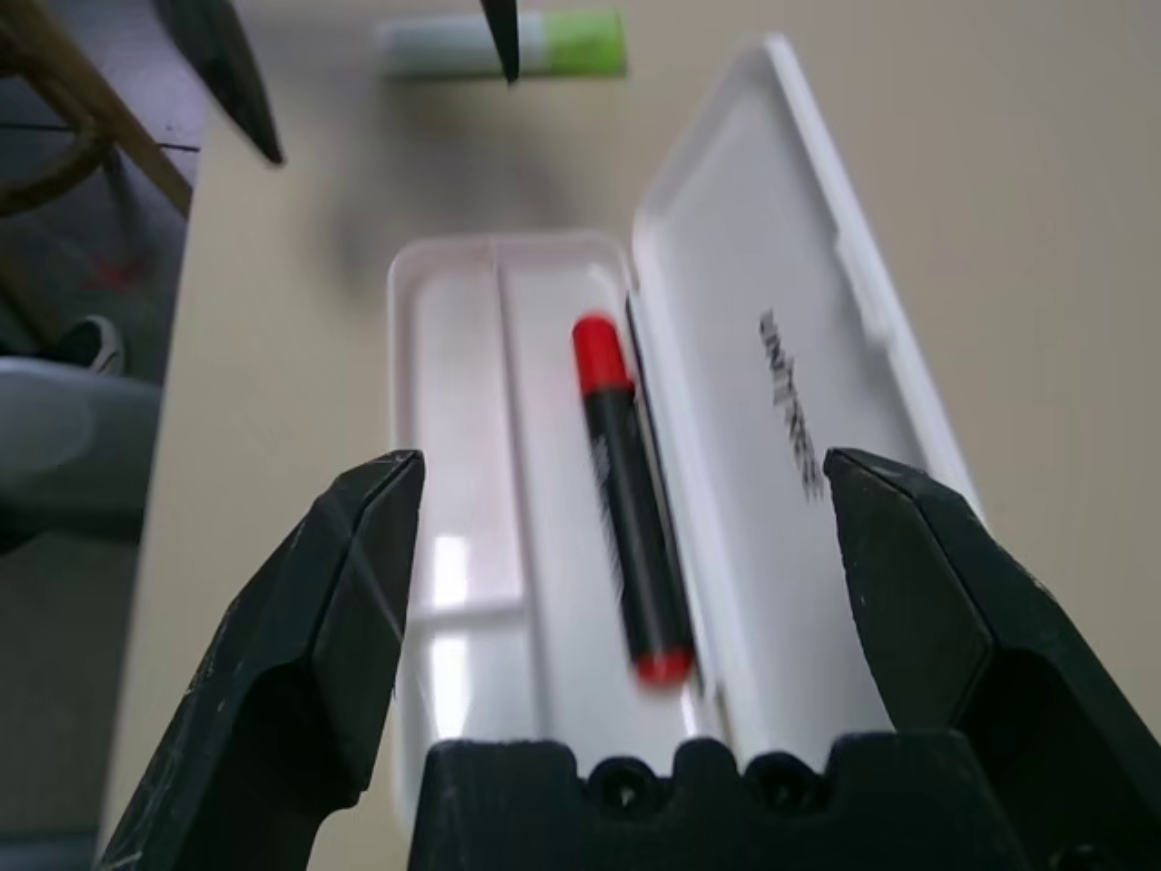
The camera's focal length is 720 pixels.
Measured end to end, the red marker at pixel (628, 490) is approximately 5 inches.
